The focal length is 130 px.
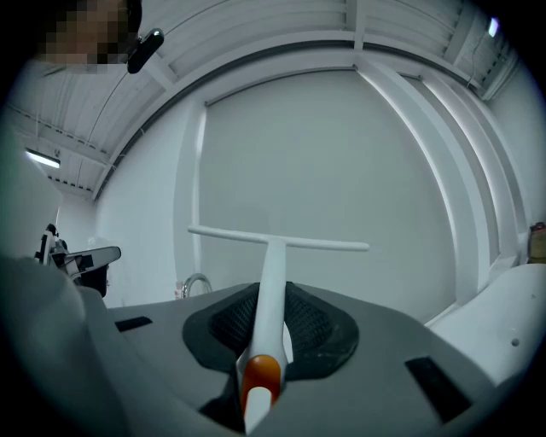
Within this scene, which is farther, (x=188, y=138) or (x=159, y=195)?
(x=188, y=138)

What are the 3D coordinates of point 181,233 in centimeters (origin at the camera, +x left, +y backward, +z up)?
(49.9, -60.4, -8.2)

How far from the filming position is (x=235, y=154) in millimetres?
728

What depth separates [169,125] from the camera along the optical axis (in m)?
0.797

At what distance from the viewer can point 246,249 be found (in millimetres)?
605

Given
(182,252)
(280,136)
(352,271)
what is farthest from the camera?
(280,136)

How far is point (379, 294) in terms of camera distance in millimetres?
426

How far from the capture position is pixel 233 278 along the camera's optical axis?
1.954ft

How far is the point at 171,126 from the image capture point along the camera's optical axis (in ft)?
2.564

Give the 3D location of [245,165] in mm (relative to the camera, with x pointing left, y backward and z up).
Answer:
(165, -697, 303)

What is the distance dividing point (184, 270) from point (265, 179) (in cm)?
63.6

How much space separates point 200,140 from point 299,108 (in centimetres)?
76.4

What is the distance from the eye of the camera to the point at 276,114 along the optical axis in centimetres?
72.6

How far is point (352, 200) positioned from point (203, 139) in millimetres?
1101

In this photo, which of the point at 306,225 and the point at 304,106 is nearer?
the point at 306,225

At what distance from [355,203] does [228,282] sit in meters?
0.723

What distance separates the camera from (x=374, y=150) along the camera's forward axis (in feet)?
1.798
